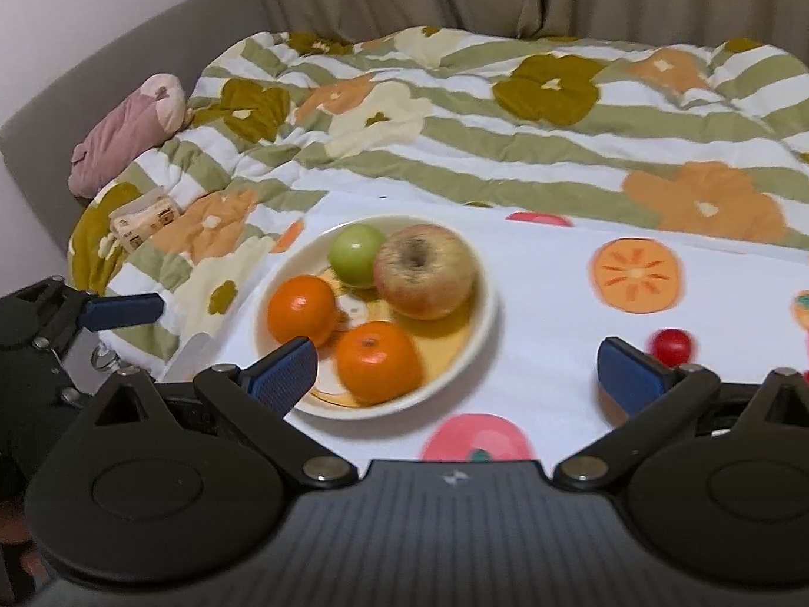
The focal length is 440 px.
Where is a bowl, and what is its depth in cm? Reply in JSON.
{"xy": [447, 346], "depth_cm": 32.0}
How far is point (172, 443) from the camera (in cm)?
5.4
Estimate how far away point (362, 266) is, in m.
0.345
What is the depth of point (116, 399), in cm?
6.7
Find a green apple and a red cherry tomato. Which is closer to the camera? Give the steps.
Green apple: pixel (352, 253), depth ≈ 34.7 cm
Red cherry tomato: pixel (670, 346), depth ≈ 27.1 cm
Comparison: 27.1 < 34.7
Closer to the camera: red cherry tomato
